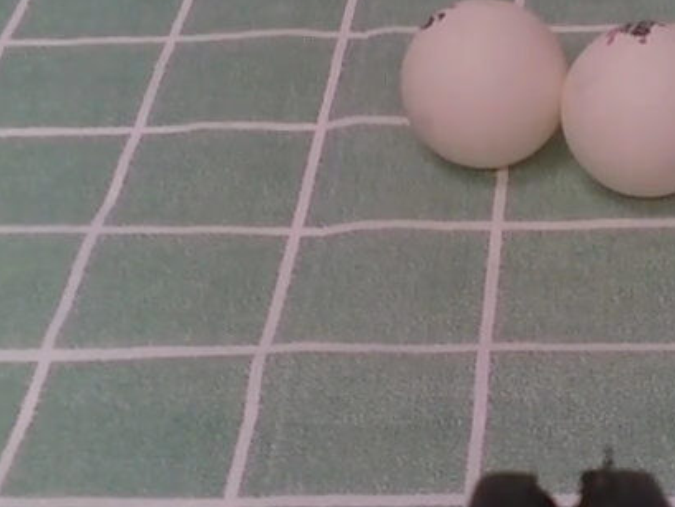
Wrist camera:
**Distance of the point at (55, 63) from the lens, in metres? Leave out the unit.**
0.39

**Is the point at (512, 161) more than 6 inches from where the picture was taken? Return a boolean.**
true

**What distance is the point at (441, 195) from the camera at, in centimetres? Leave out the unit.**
34

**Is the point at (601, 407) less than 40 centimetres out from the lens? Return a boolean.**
true

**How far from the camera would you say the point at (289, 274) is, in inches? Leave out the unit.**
13

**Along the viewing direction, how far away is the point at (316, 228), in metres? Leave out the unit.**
0.34

